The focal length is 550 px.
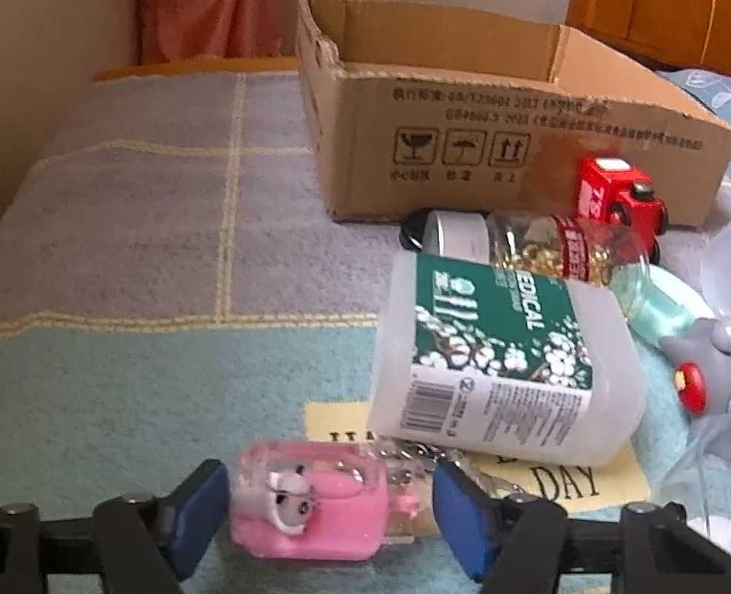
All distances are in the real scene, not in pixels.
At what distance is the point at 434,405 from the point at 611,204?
15.7cm

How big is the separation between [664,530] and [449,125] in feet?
0.664

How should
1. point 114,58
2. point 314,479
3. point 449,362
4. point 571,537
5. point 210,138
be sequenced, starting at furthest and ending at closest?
point 114,58, point 210,138, point 449,362, point 314,479, point 571,537

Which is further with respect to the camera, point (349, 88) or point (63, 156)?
point (63, 156)

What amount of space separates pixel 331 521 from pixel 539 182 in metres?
0.211

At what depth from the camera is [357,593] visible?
5.37 inches

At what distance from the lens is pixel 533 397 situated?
0.490ft

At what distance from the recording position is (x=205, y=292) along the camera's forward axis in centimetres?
22.4

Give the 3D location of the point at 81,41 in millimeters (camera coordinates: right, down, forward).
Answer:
(-328, -311, 540)

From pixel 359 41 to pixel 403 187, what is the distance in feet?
0.802

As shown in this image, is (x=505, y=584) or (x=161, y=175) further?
(x=161, y=175)

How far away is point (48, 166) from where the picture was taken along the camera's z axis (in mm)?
287

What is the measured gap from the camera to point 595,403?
0.150m

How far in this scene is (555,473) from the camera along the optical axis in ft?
0.571

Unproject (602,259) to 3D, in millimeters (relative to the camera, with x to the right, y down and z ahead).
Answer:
(97, -16, 210)

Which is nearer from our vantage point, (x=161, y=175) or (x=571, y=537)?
(x=571, y=537)

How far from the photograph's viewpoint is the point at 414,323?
15.7 centimetres

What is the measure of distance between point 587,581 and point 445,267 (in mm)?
112

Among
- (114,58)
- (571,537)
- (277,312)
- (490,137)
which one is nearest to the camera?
(571,537)

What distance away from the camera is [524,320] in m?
0.166

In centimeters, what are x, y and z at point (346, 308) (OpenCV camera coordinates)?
(-0.8, 0.5, 22.7)

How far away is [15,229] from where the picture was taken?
23.8cm

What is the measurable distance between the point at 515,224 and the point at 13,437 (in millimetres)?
203
